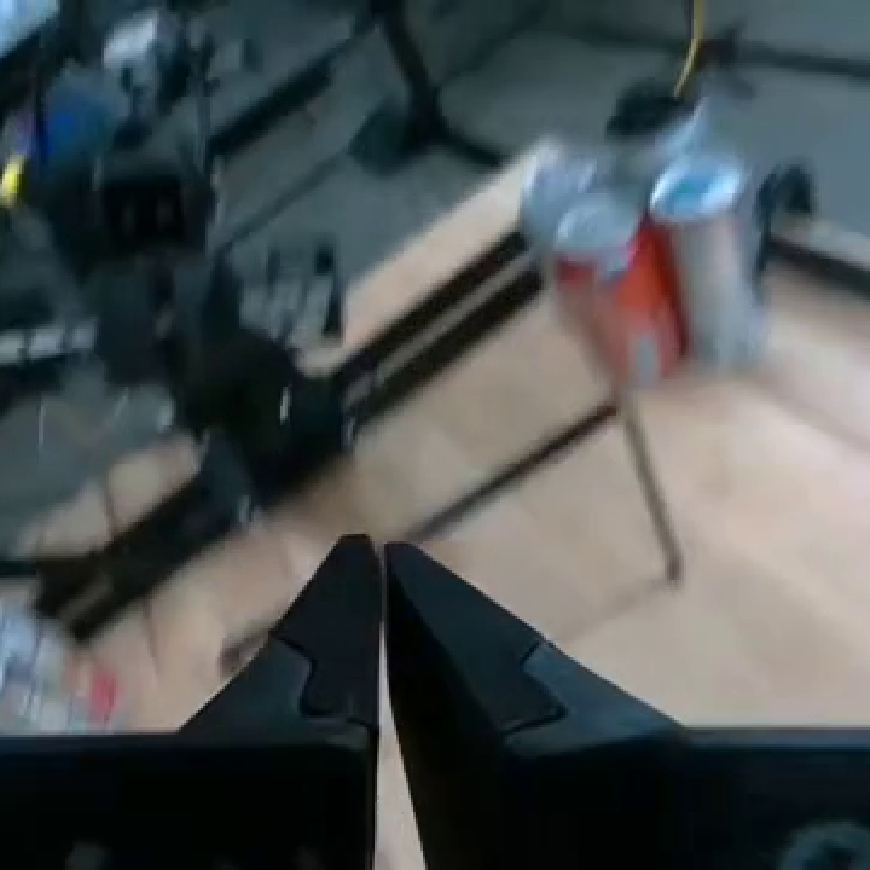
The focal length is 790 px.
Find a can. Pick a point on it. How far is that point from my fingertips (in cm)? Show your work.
Where the fingertips would meet: at (397, 568), depth ≈ 10.9 cm
Can: at (697, 194), depth ≈ 45.1 cm
Ahead = object depth - fingertip depth = 45.1 - 10.9 = 34.2 cm
Right of the fingertips ≈ 20.7 cm
Down from the fingertips ≈ -15.8 cm
Distance = √(ahead² + right² + down²) = √(34.2² + 20.7² + (-15.8)²) = 43.0 cm
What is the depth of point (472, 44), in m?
3.17
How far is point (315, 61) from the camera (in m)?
0.92
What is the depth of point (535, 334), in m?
0.64
